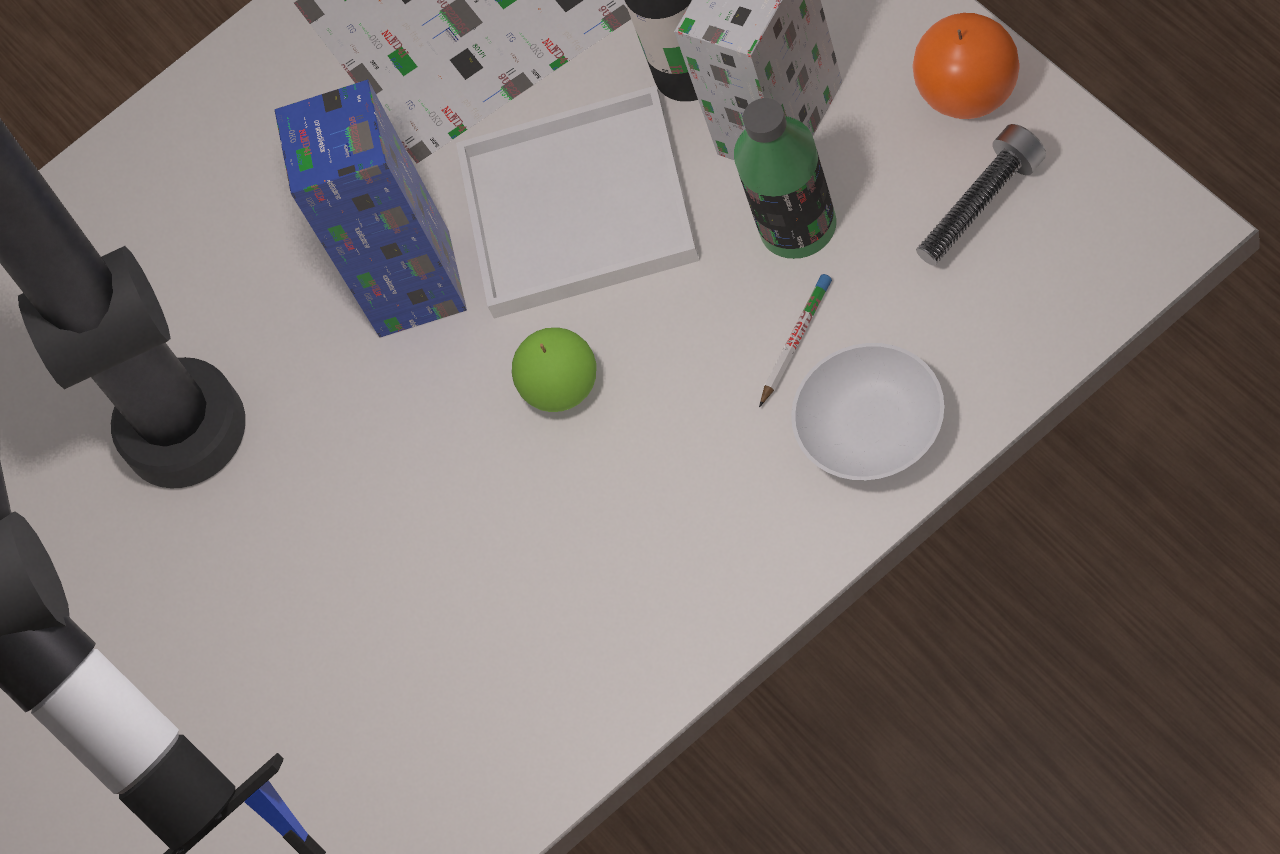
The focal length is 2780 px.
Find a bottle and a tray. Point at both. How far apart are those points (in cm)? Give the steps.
Bottle: at (784, 181), depth: about 203.3 cm
Tray: at (576, 202), depth: about 219.1 cm
Gap in the image plane: about 15.6 cm
Depth gap = 219.1 - 203.3 = 15.8 cm
Straight-line distance = sqrt(gap in the image plane^2 + depth gap^2) = sqrt(15.6^2 + 15.8^2) = 22.2 cm
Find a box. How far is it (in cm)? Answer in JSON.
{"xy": [758, 61], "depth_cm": 202.9}
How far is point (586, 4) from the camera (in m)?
2.28
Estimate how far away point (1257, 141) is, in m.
2.92
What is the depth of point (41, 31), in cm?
333.9
